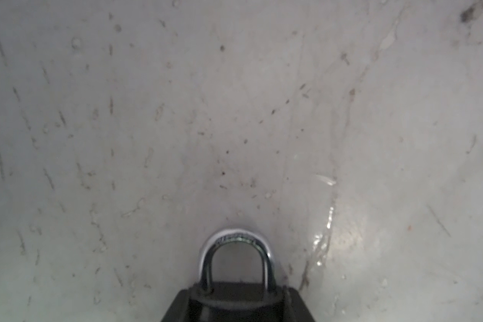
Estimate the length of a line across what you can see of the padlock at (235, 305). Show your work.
Physical span ≈ 3.1 cm
Opposite edges: (189, 305), (282, 305)
Span in pixels = 282 - 189 = 93 px
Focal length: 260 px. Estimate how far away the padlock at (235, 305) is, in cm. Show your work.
Depth = focal length * physical span / span in pixels = 260 * 3.1 / 93 = 8.7 cm
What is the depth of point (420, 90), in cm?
8.4
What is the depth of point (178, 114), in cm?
8.6
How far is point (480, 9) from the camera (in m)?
0.079
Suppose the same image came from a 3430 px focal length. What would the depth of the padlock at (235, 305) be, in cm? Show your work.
Depth = focal length * physical span / span in pixels = 3430 * 3.1 / 93 = 114.3 cm
